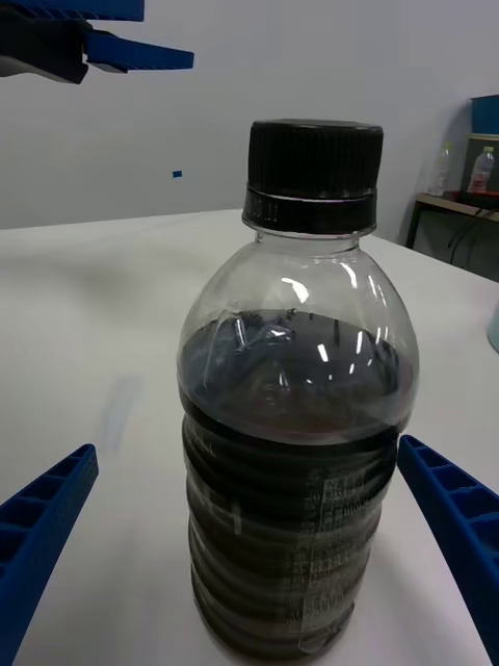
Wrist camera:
The distance from point (44, 102) to the PET bottle at (296, 416) is 120.5 centimeters.
The range from the camera to point (204, 113) is 119.2 centimeters.
The difference in camera distance, point (424, 157) minus the PET bottle at (296, 416), is 158.3 centimeters.
The depth of point (238, 61) is 117.0 centimeters.
